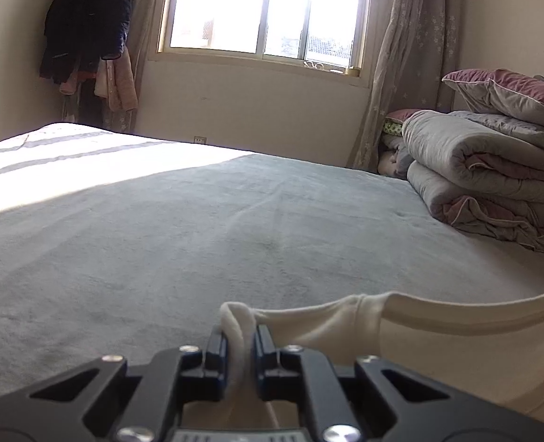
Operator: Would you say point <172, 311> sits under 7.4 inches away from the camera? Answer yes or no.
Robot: no
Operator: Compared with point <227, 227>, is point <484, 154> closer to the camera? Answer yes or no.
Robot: no
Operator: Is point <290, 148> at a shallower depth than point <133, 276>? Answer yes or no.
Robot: no
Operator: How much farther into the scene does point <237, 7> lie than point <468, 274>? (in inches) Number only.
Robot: 63.8
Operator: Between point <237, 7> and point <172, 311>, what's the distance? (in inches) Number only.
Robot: 96.1
